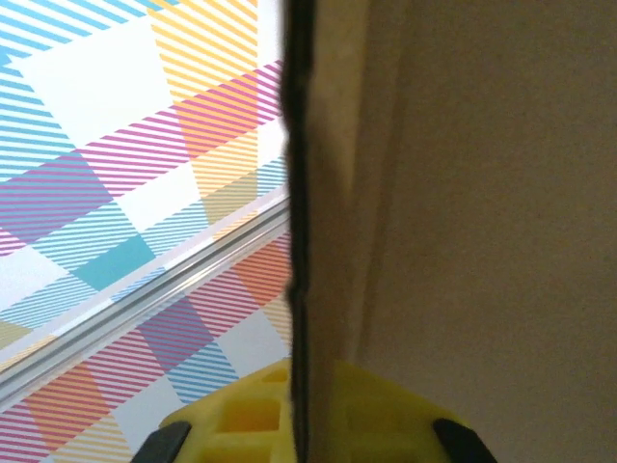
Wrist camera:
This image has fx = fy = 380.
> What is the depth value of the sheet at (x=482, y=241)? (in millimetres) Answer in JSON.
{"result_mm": 146}
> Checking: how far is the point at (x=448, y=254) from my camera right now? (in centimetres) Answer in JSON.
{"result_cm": 14.5}
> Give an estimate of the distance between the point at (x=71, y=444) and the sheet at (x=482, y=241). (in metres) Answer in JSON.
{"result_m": 0.621}
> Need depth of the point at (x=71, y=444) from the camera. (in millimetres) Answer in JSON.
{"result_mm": 526}
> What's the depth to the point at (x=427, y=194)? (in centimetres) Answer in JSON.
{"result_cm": 13.2}
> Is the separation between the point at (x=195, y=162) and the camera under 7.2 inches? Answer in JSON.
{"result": false}
